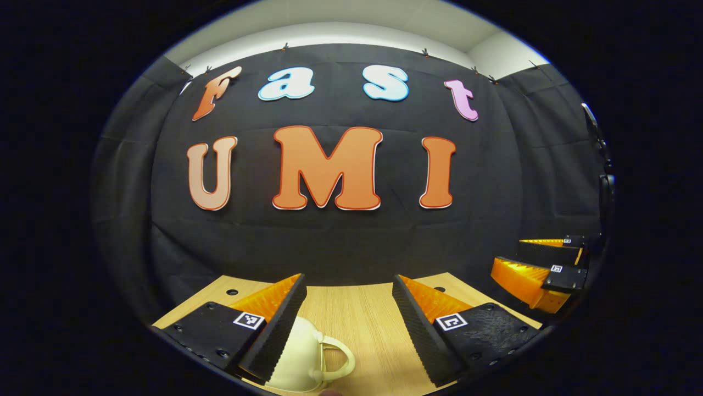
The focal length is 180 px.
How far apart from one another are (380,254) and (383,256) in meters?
0.014

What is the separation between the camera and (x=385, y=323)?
17.09 inches

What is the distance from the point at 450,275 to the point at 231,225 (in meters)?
1.080

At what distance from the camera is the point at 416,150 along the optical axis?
0.602 meters

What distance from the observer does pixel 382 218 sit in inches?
25.58

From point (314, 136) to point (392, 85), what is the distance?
387mm

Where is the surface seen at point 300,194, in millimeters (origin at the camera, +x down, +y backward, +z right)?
(-25, -599, -173)

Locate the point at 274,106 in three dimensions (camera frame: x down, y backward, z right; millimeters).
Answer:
(-408, -531, -287)

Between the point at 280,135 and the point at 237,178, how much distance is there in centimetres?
24.9

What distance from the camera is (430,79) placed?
53.3cm

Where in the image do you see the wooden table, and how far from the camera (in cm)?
(357,319), 44.0 cm

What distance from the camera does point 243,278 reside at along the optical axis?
67.3 centimetres

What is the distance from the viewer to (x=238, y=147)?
545mm

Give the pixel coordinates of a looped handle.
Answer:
[336, 357]

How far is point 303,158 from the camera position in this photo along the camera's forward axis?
571 mm

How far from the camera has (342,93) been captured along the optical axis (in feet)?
1.766
